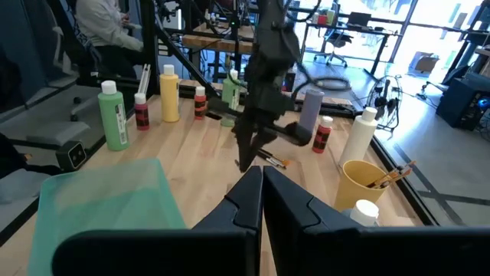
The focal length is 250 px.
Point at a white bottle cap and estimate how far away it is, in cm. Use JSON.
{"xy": [364, 213], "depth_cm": 36.8}
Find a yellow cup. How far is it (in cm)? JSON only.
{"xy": [361, 173], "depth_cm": 47.7}
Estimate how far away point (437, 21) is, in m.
3.748
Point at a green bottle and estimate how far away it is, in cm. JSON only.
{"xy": [111, 103], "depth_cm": 53.5}
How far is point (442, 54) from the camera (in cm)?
420.4
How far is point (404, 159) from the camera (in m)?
2.222
